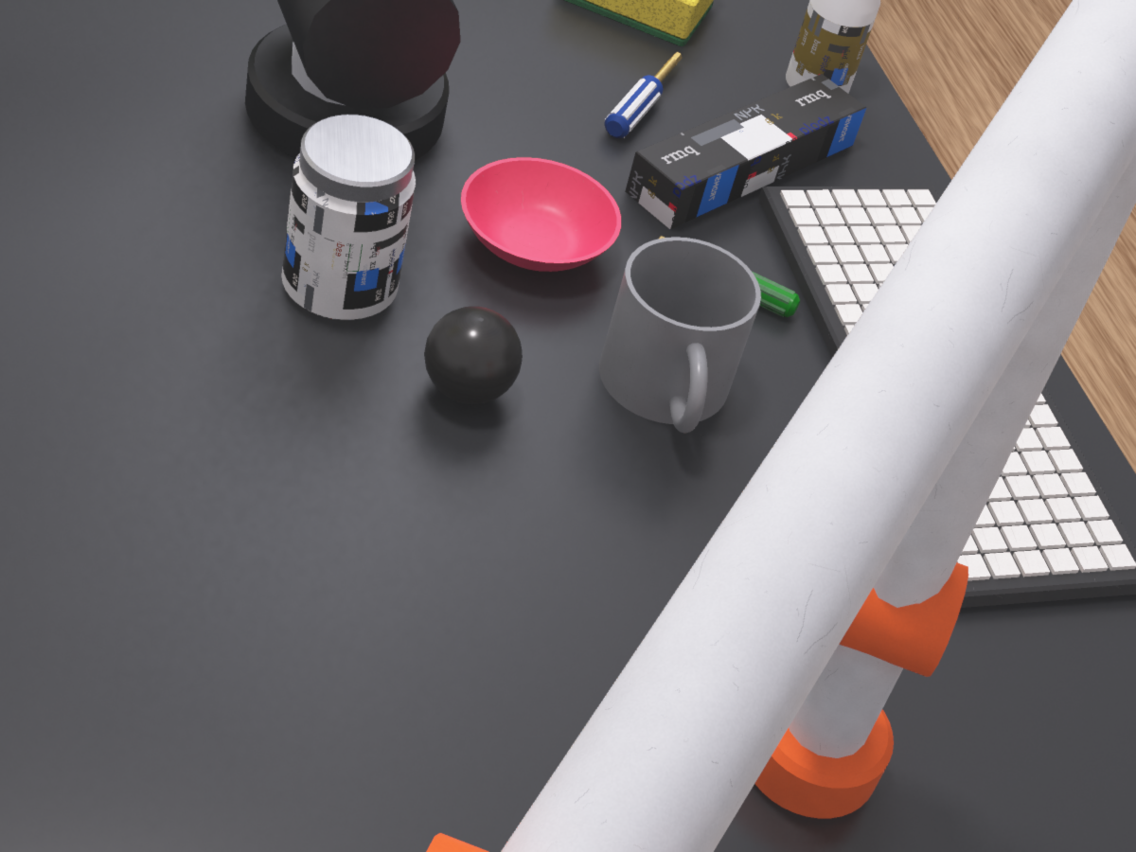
Q: What's the distance from my viewpoint to the ball at (x=473, y=355) in centimeters?
A: 107.2cm.
Q: How far would I have to move to get from the bowl at (x=540, y=213) to the box at (x=743, y=150) in a straight line in centimeters?
A: 14.9cm.
Q: Is the mug at (x=671, y=352) nearer the camera than the spot at pixel (x=665, y=139) is?
A: Yep.
Q: Tell me how far into the scene the bowl at (x=540, y=213) sits, measured from the camera. [centimeters]
A: 124.2cm.
